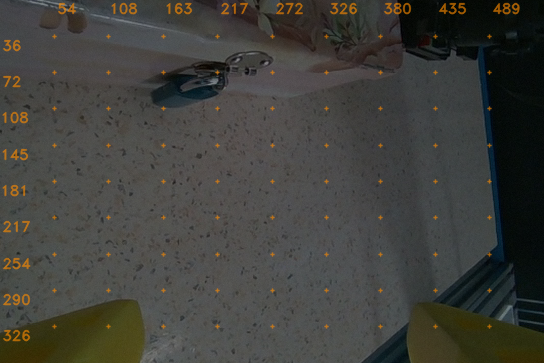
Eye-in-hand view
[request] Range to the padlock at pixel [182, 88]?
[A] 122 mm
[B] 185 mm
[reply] [B] 185 mm
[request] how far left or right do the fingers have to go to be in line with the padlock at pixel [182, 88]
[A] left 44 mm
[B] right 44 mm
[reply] [A] left 44 mm
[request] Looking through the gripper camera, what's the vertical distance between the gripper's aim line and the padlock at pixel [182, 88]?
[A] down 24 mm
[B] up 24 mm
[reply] [B] up 24 mm
